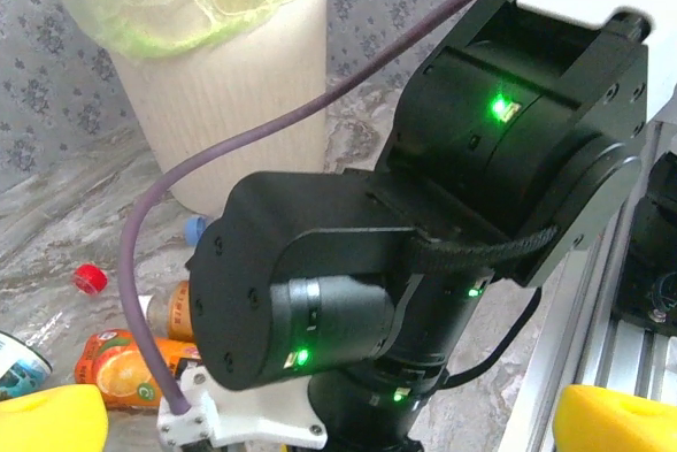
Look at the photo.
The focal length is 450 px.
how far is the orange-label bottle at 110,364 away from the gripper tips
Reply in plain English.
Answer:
Distance is 32.1 cm.
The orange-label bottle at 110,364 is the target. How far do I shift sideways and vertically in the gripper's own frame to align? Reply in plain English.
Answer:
Move the gripper 17.2 cm to the left and 17.1 cm down.
